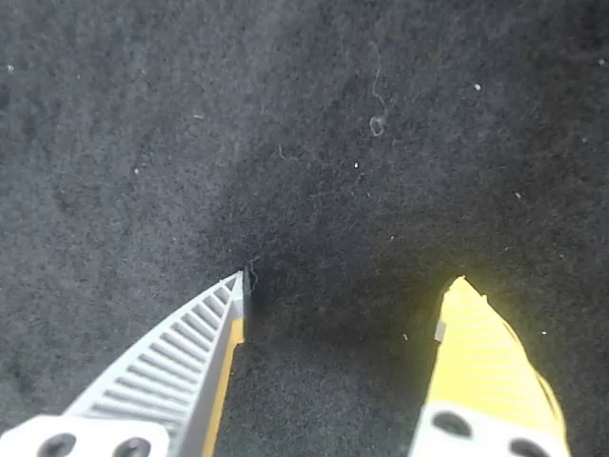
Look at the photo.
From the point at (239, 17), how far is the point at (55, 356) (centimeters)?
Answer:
around 11.6 centimeters
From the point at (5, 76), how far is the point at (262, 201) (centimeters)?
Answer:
around 8.2 centimeters
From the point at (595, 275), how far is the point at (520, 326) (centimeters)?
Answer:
around 2.5 centimeters
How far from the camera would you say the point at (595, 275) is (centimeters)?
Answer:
around 12.4 centimeters
